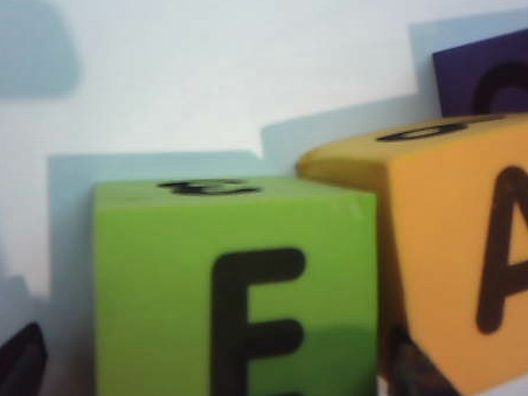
To slide the yellow-orange cube at pixel [493, 261] toward the centre of the photo, which side of it should you push on, left or right? Format: JSON
Answer: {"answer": "right"}
Sorting the green block at pixel [236, 292] and the yellow-orange cube at pixel [493, 261] by pixel x in descending order, which comes first, the yellow-orange cube at pixel [493, 261] or the green block at pixel [236, 292]? Format: JSON
Answer: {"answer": "the yellow-orange cube"}
